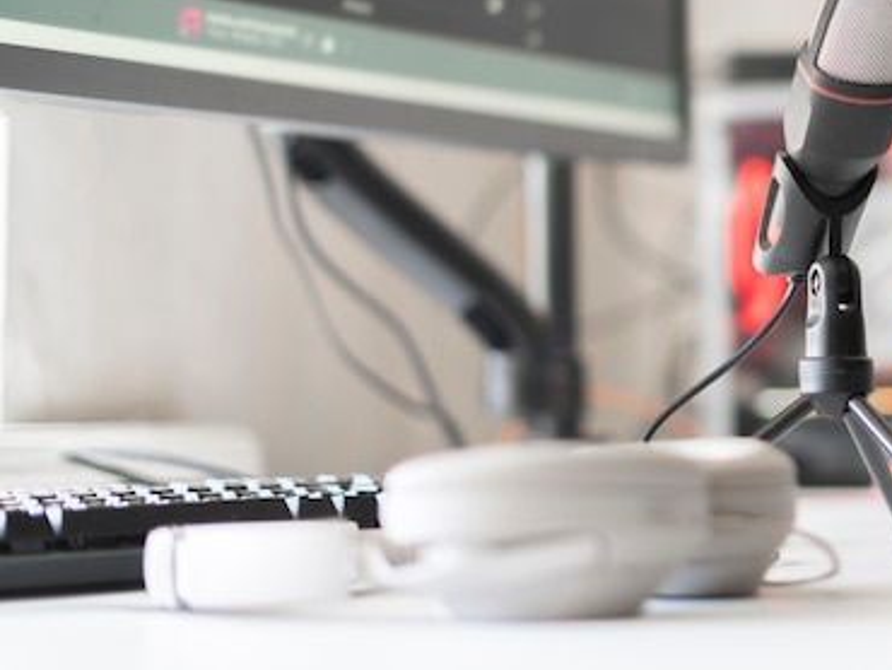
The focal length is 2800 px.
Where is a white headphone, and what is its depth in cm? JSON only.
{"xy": [509, 536], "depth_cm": 79.3}
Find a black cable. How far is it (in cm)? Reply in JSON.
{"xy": [362, 300], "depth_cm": 169.7}
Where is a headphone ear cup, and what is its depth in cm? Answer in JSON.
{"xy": [543, 526], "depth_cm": 79.2}
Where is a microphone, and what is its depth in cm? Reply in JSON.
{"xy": [842, 109], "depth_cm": 93.9}
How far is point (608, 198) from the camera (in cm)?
225.7
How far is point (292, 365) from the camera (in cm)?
172.3
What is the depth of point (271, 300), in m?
1.705
